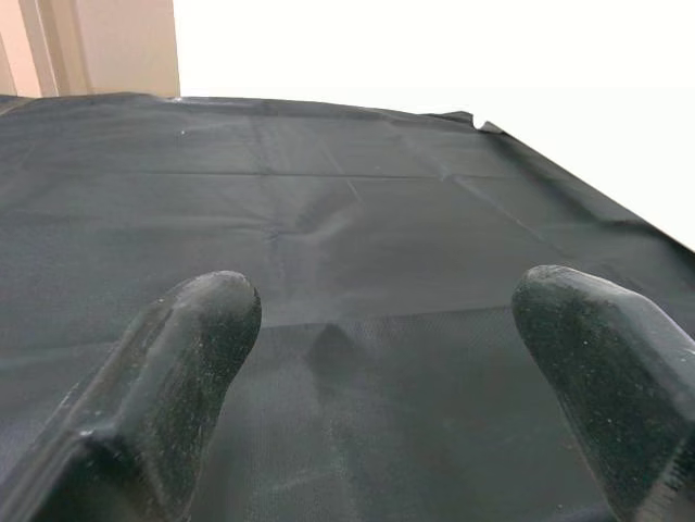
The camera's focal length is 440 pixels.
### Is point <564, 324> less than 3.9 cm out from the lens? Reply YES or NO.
NO.

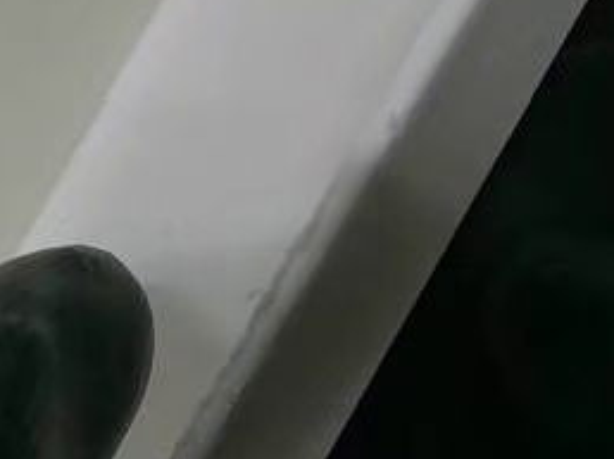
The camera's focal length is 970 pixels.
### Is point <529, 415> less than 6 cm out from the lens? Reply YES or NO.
NO.

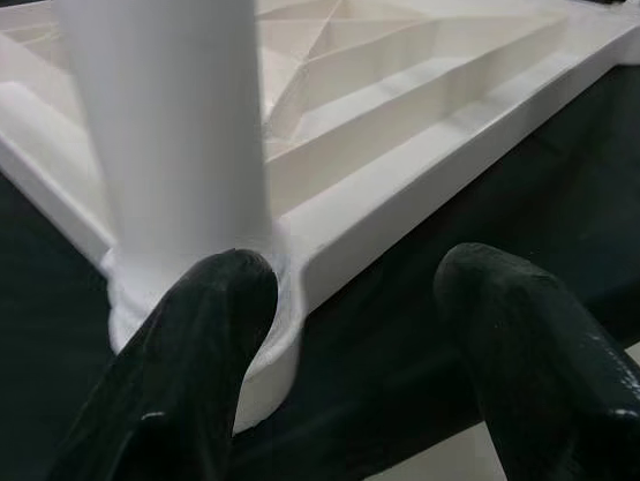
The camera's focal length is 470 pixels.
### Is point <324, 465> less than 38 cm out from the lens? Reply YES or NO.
YES.

